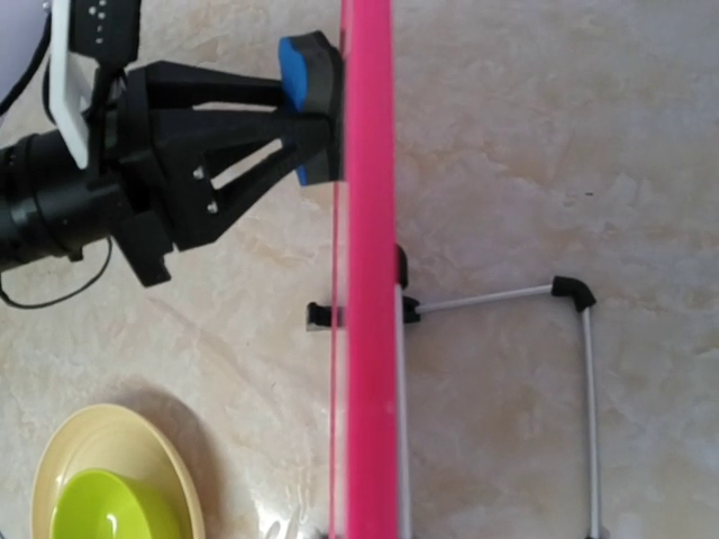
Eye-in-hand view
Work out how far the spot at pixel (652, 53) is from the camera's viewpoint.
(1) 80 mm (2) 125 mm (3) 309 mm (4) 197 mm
3

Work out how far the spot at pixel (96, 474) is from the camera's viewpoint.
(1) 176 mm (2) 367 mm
2

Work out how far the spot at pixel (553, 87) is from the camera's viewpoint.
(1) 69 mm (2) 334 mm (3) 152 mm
2

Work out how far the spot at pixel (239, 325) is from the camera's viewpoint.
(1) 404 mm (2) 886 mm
1

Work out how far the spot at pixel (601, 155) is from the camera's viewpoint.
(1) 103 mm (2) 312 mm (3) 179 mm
2

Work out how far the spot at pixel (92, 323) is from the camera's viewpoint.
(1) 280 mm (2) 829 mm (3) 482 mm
3

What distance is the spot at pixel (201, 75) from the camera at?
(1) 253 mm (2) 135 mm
1

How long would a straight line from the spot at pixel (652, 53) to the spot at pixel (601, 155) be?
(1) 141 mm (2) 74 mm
2

